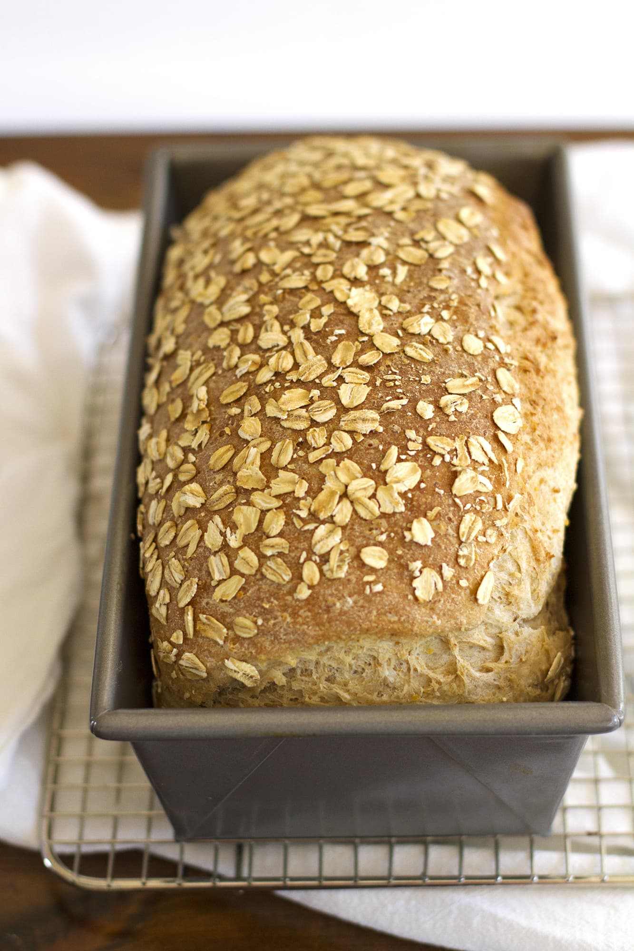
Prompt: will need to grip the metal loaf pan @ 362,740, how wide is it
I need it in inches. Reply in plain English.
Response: The width across the metal loaf pan @ 362,740 works out to 5.5 in.

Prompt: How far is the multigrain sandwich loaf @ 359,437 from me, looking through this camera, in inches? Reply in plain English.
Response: The z-distance from the camera to the multigrain sandwich loaf @ 359,437 is 15.1 in.

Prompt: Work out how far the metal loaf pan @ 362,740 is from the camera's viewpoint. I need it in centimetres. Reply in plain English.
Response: From where the picture was taken, the metal loaf pan @ 362,740 is about 36.4 cm away.

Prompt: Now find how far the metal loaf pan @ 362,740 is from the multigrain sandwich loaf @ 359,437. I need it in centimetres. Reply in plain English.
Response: The vector from the multigrain sandwich loaf @ 359,437 to the metal loaf pan @ 362,740 has a length of 7.9 cm.

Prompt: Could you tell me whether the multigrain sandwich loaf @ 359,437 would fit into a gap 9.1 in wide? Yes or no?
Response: yes

